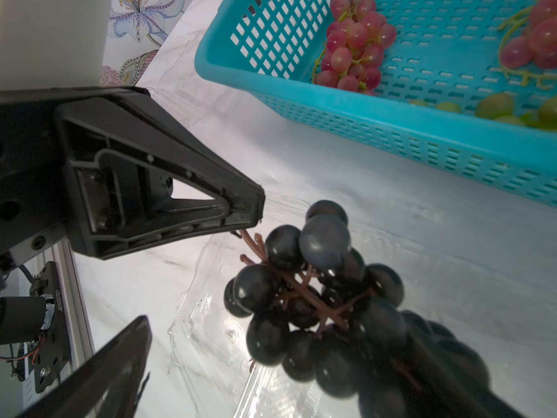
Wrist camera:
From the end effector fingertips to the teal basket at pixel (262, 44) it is 0.263 m.
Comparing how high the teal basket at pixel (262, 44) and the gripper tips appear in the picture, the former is higher.
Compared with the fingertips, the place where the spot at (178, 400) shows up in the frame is lower.
